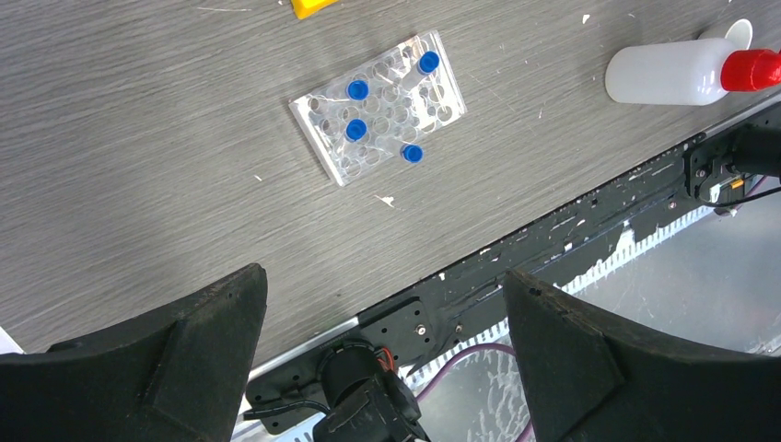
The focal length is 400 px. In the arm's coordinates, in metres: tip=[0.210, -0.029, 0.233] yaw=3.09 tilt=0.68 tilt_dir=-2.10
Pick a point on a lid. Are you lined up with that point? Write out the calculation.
Lid: at (752, 66)
Going straight down, the gripper lands at: (297, 177)
Gap right in the picture ≈ 0.355 m
Gap up in the picture ≈ 0.094 m
Picture right, in the arm's axes = (cos(yaw), sin(yaw)) = (cos(3.09), sin(3.09)) = (-0.999, 0.052)
Picture up, in the arm's axes = (-sin(yaw), cos(yaw)) = (-0.052, -0.999)
Move = gap right × picture right + gap up × picture up = 0.355 × (-0.999, 0.052) + 0.094 × (-0.052, -0.999) = (-0.360, -0.075) m
New position = tip + move = (0.210, -0.029) + (-0.360, -0.075) = (-0.150, -0.104) m
Distance to move = √((-0.360)² + (-0.075)²) = 0.368 m
Lined up (within 0.02 m)? 0.368 ≥ 0.02, so no
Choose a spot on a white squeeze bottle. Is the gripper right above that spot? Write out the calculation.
White squeeze bottle: at (684, 73)
Going straight down, the gripper lands at: (297, 177)
Gap right in the picture ≈ 0.343 m
Gap up in the picture ≈ 0.093 m
Picture right, in the arm's axes = (cos(yaw), sin(yaw)) = (cos(3.09), sin(3.09)) = (-0.999, 0.052)
Picture up, in the arm's axes = (-sin(yaw), cos(yaw)) = (-0.052, -0.999)
Move = gap right × picture right + gap up × picture up = 0.343 × (-0.999, 0.052) + 0.093 × (-0.052, -0.999) = (-0.347, -0.075) m
New position = tip + move = (0.210, -0.029) + (-0.347, -0.075) = (-0.137, -0.104) m
Distance to move = √((-0.347)² + (-0.075)²) = 0.355 m
Lined up (within 0.02 m)? 0.355 ≥ 0.02, so no
